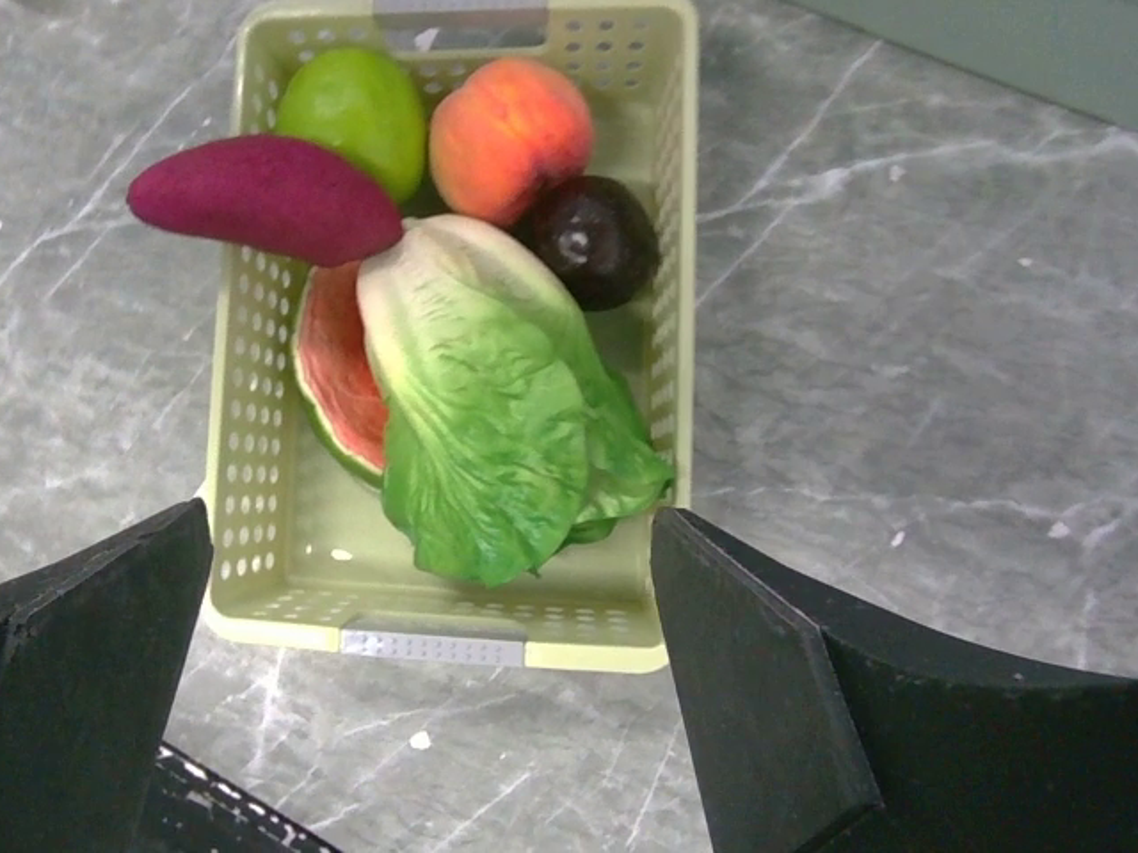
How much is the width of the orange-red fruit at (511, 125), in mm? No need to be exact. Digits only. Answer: 78
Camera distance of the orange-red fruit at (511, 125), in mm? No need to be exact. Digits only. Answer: 350
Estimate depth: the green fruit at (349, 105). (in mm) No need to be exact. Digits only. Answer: 355
